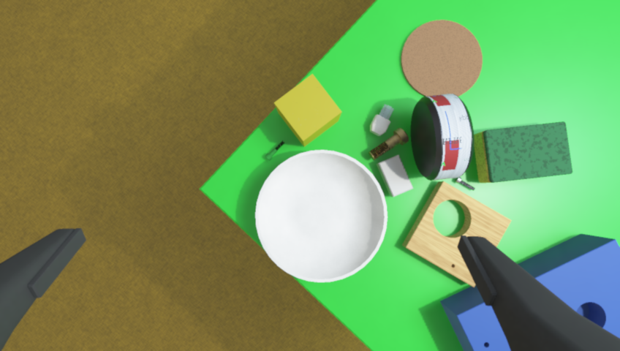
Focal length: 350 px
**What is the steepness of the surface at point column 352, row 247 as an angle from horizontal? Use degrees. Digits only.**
37

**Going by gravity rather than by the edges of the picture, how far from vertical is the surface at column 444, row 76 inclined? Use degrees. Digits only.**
90

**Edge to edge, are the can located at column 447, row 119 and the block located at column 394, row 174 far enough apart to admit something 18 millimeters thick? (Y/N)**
N

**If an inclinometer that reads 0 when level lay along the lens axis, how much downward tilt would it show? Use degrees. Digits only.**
88

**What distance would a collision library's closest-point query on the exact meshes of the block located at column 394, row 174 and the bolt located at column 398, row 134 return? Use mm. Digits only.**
5

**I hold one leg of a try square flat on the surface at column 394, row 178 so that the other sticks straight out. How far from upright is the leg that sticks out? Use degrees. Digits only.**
0

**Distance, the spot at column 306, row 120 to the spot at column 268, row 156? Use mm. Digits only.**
68

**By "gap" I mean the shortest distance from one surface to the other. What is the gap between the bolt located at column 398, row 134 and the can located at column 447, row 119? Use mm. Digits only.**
4

